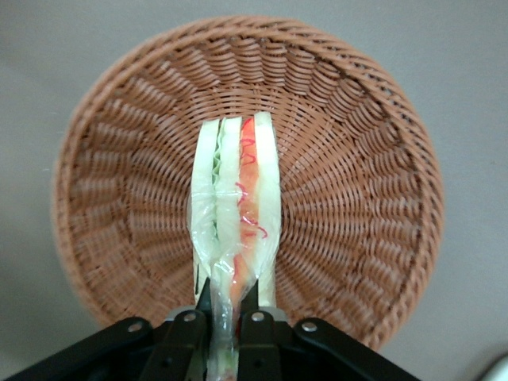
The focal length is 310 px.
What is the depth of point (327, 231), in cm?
26.8
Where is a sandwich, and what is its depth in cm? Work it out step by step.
Position in the image: (236, 206)
Opposite edges: (194, 249), (278, 244)
Span in pixels = sqrt((278 - 194)**2 + (249 - 244)**2) = 84 px
True span ~ 4.2 cm
Depth = focal length * true span / span in pixels = 310 * 4.2 / 84 = 15.5 cm
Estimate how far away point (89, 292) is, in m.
0.249
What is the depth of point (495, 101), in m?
0.261
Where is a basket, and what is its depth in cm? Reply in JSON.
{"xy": [357, 159], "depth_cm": 26.0}
